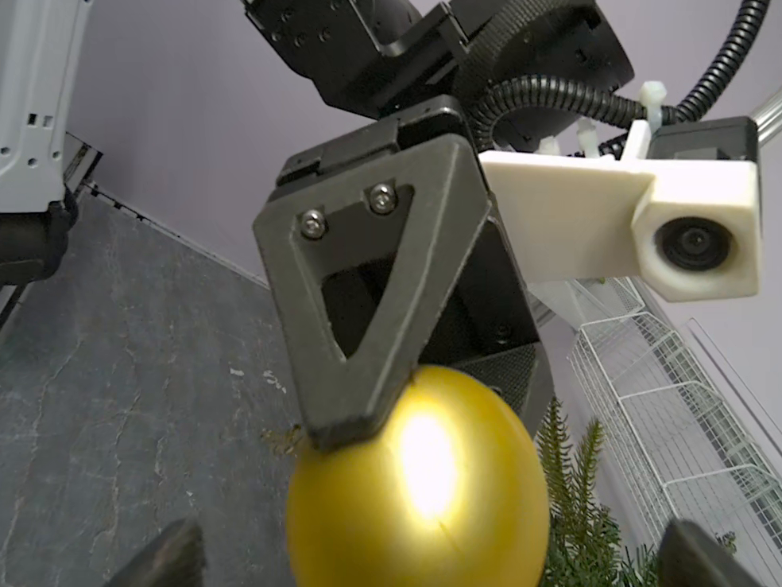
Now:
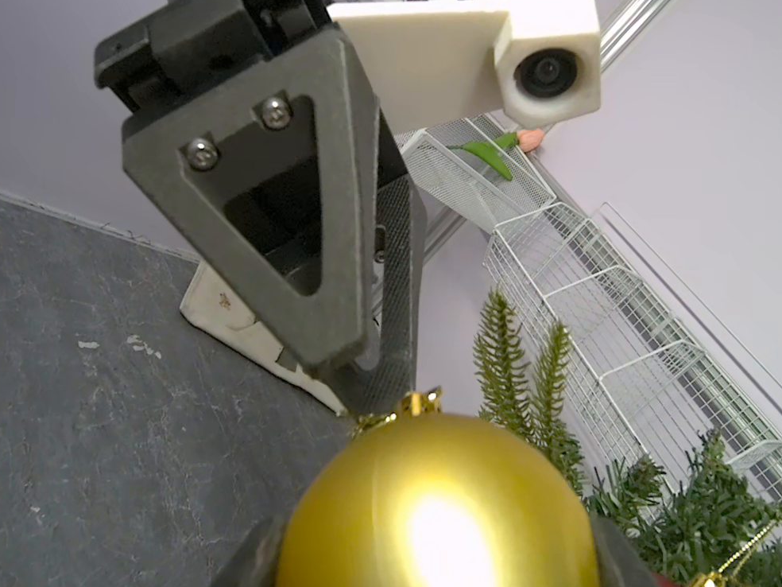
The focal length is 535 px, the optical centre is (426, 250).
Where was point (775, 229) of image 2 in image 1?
out of view
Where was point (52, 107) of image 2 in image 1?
[237, 183]
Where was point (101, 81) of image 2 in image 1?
moved
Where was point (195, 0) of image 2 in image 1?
moved
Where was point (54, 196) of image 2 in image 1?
[224, 248]
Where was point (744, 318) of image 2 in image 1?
out of view
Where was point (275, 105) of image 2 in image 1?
moved
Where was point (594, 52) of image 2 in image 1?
moved
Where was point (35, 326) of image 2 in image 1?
[203, 351]
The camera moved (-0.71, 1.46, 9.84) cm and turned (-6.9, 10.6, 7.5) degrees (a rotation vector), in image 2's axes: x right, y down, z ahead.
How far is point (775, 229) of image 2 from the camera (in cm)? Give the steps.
Same point in image 1: out of view, so can't triangulate
Depth ~ 60.8 cm
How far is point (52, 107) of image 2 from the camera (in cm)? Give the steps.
Same point in image 1: (237, 183)
Lens distortion: small, but non-square pixels can throw off triangulation
Depth ~ 58.8 cm
